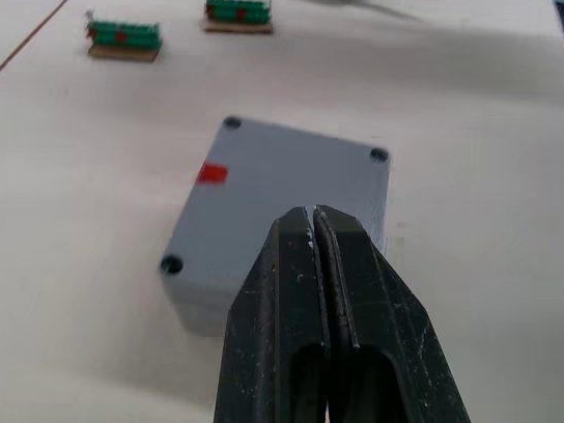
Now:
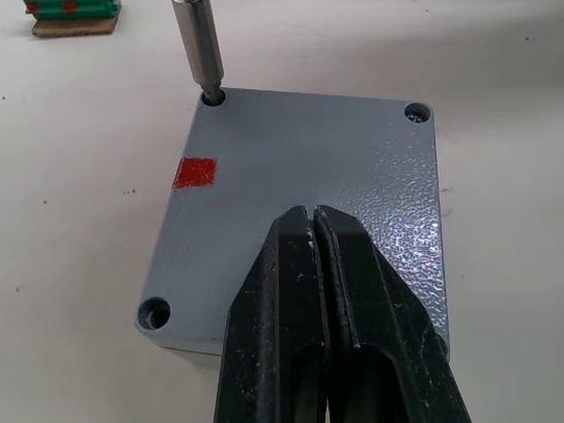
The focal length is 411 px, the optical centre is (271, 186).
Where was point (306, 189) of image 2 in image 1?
[290, 196]
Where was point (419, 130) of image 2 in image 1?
[379, 169]
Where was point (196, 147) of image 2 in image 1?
[215, 156]
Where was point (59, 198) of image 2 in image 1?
[95, 185]
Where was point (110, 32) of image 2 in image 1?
[151, 62]
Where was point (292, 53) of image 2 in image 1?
[297, 99]
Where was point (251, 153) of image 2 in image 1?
[254, 166]
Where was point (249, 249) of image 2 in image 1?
[244, 230]
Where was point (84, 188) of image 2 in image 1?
[116, 180]
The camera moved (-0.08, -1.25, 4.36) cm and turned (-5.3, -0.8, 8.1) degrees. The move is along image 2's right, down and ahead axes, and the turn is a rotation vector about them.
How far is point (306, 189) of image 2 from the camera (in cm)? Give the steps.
Same point in image 1: (290, 196)
Lens distortion: small
Corrected for the turn = (290, 196) rotated by (5.3, 0.8, -8.1) degrees = (294, 155)
Parallax in y = 155 - 189 = -34 px
Pixels from centre = 155 - 186 = -31 px
Depth = (focal length · move down - pixels from centre · move ahead) / parallax = (411 · (-1.25) - (-31) · 4.36) / (-34) = (-513.75 - (-135.16)) / (-34) = -378.59 / (-34) = 11.1 cm
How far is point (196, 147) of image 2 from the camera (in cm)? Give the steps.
Same point in image 1: (215, 156)
Lens distortion: small
Corrected for the turn = (215, 156) rotated by (5.3, 0.8, -8.1) degrees = (214, 126)
Parallax in y = 126 - 147 = -21 px
Pixels from centre = 126 - 186 = -60 px
Depth = (focal length · move down - pixels from centre · move ahead) / parallax = (411 · (-1.25) - (-60) · 4.36) / (-21) = (-513.75 - (-261.6)) / (-21) = -252.15 / (-21) = 12.0 cm
